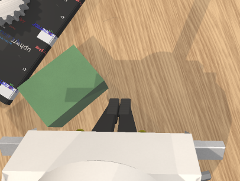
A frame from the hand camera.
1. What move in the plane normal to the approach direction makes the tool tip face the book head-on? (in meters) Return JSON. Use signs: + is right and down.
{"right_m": -0.119, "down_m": -0.012}
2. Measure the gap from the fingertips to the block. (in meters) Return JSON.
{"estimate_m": 0.069}
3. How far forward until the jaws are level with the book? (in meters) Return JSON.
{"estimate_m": 0.100}
